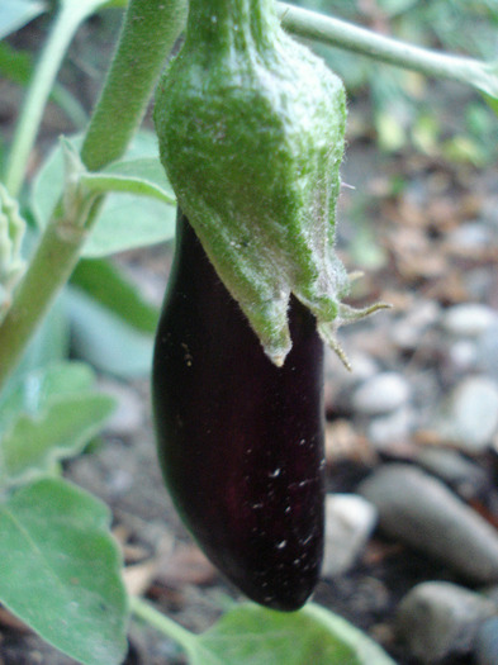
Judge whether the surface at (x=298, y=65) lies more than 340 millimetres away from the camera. Nope
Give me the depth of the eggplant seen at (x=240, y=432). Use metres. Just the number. 0.274
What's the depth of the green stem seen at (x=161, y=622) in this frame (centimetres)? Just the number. 36.3
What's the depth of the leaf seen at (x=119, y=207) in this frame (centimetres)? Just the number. 35.6
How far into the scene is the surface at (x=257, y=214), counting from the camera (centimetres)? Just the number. 24.1
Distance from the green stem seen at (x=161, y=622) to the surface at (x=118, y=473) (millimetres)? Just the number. 147
